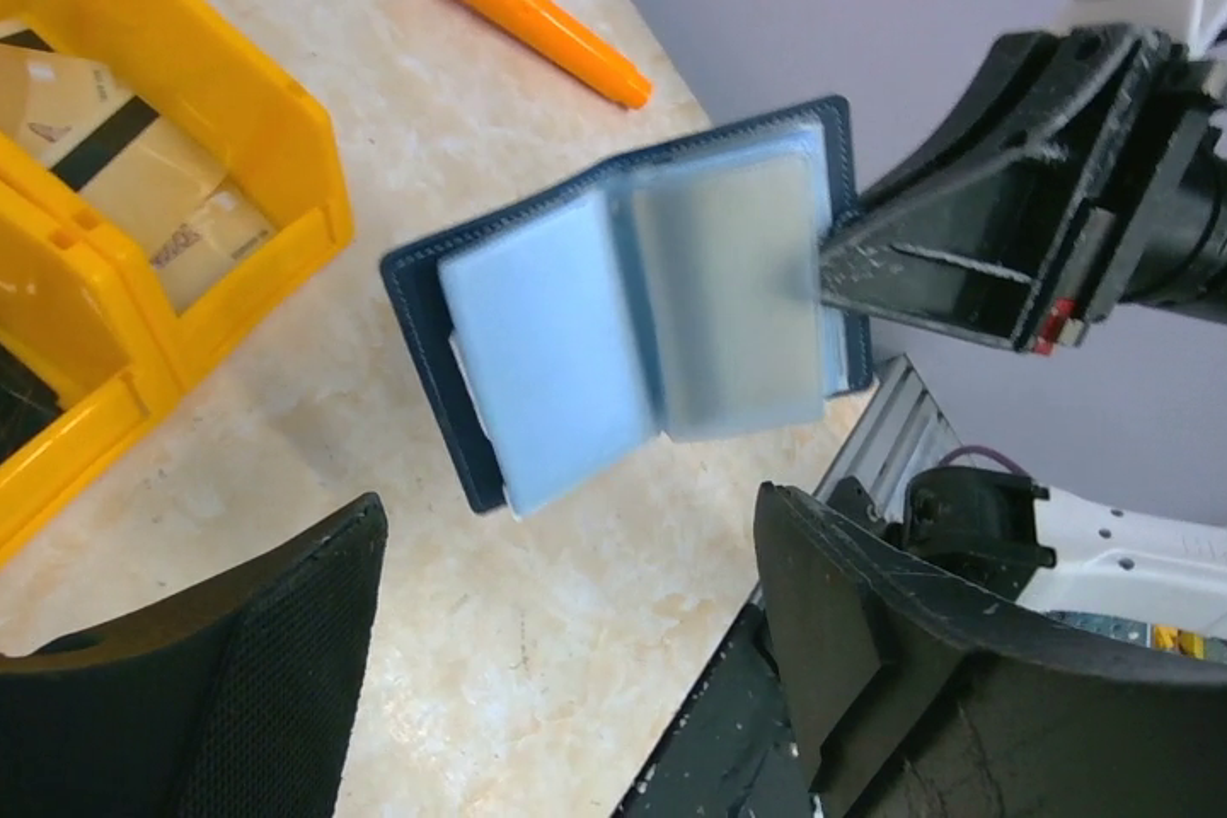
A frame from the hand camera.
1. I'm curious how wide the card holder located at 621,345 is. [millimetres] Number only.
132
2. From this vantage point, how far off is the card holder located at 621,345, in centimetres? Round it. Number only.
25
